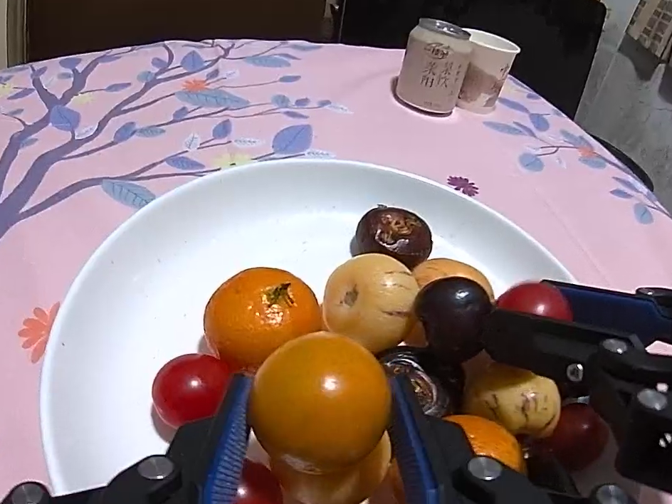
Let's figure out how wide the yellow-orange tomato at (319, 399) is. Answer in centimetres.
Approx. 3.5 centimeters.
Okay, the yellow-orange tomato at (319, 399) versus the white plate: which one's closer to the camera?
The yellow-orange tomato.
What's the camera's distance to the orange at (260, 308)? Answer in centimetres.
Approx. 15.6 centimeters.
